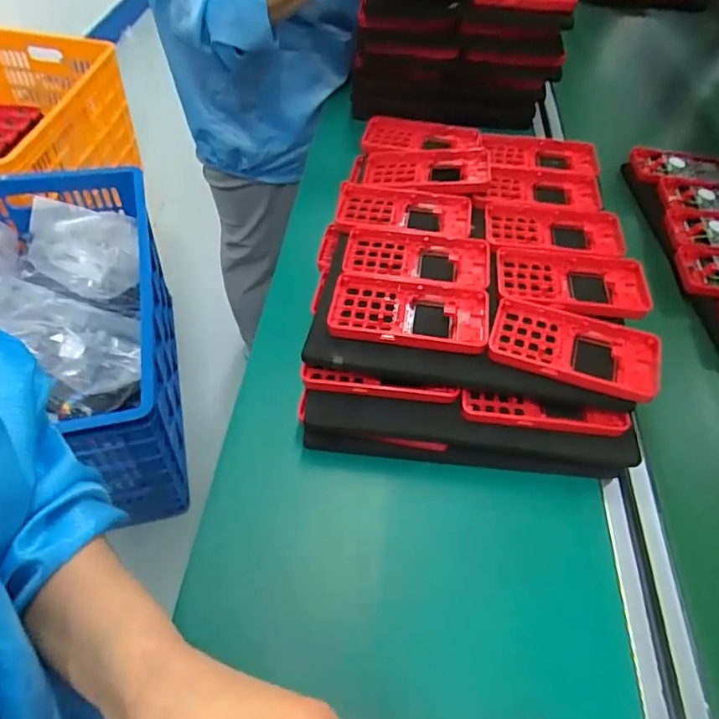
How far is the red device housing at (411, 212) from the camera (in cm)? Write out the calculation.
Opposite edges: (336, 206), (471, 223)
Actual span ≈ 12.8 cm
Span in pixels = √((471 - 336)² + (223 - 206)²) = 136 px
Focal length ≈ 540 px
Depth = focal length × actual span / span in pixels = 540 × 12.8 / 136 = 50.8 cm
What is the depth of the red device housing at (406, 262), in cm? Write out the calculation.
Opposite edges: (344, 249), (489, 267)
Actual span ≈ 12.7 cm
Span in pixels = √((489 - 344)² + (267 - 249)²) = 146 px
Depth = focal length × actual span / span in pixels = 540 × 12.7 / 146 = 47.0 cm
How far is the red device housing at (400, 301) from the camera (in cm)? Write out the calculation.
Opposite edges: (330, 304), (489, 324)
Actual span ≈ 12.7 cm
Span in pixels = √((489 - 330)² + (324 - 304)²) = 160 px
Depth = focal length × actual span / span in pixels = 540 × 12.7 / 160 = 42.9 cm
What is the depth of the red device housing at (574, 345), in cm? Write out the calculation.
Opposite edges: (491, 328), (661, 373)
Actual span ≈ 13.4 cm
Span in pixels = √((661 - 491)² + (373 - 328)²) = 176 px
Depth = focal length × actual span / span in pixels = 540 × 13.4 / 176 = 41.1 cm
